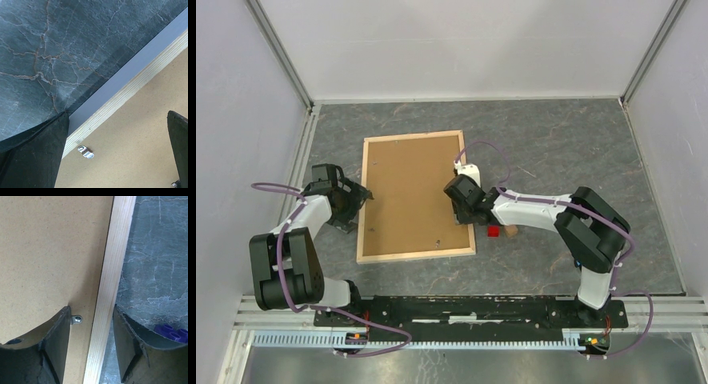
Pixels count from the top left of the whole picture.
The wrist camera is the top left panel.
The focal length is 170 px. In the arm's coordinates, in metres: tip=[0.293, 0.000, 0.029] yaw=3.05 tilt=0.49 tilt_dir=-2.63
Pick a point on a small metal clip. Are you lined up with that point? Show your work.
Small metal clip: at (85, 152)
Where the gripper would land: (113, 109)
Offset right in the image ≈ -0.033 m
Offset up in the image ≈ -0.047 m
Image right, in the arm's axes = (cos(yaw), sin(yaw)) = (cos(3.05), sin(3.05)) = (-0.996, 0.091)
Image up, in the arm's axes = (-sin(yaw), cos(yaw)) = (-0.091, -0.996)
Move = offset right * image right + offset up * image up = -0.033 * (-0.996, 0.091) + (-0.047) * (-0.091, -0.996) = (0.037, 0.044) m
Goal = tip + move = (0.293, 0.000) + (0.037, 0.044) = (0.330, 0.044) m
Distance to move = sqrt(0.037^2 + 0.044^2) = 0.057 m
Lined up (within 0.02 m)? 0.057 >= 0.02, so no
